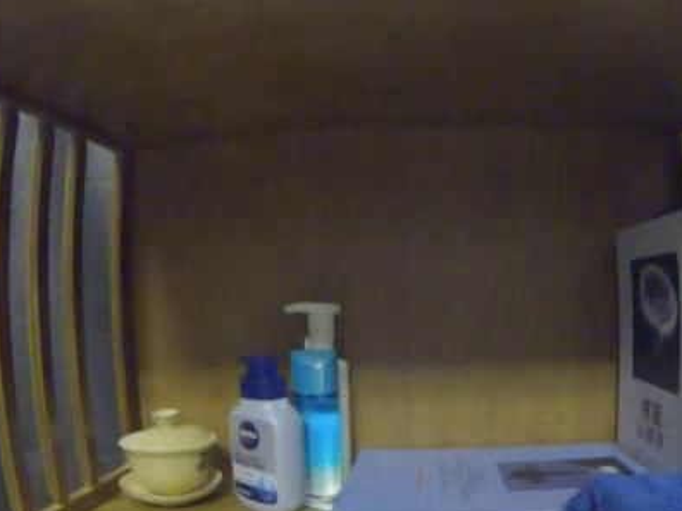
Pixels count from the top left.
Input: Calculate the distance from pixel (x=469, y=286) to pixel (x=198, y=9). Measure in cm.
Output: 34 cm.
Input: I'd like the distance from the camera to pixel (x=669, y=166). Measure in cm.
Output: 48 cm.
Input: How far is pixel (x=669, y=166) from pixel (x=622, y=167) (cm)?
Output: 5 cm.
